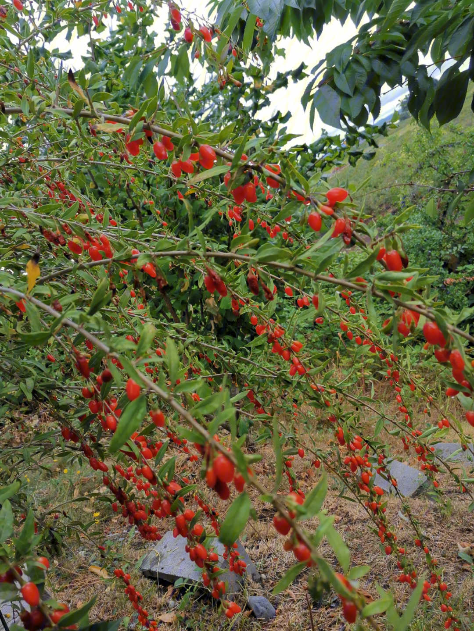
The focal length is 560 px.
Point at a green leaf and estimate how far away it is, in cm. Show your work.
Position in the image: (277, 455)
Edges: (275, 416), (277, 491)
Span in the image = √((277 − 275)² + (491 − 416)²) = 75 px
Actual span ≈ 4.9 cm
Distance from the camera = focal length × actual span ÷ span in the image = 560 × 4.9 ÷ 75 = 36.6 cm
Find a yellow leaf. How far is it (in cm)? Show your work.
Position in the image: (33, 271)
Edges: (28, 293), (34, 254)
Span in the image = √((34 − 28)² + (293 − 254)²) = 39 px
Actual span ≈ 3.3 cm
Distance from the camera = focal length × actual span ÷ span in the image = 560 × 3.3 ÷ 39 = 47.4 cm
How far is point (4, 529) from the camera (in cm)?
40.4
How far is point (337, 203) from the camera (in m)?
0.449
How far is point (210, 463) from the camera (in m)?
0.348
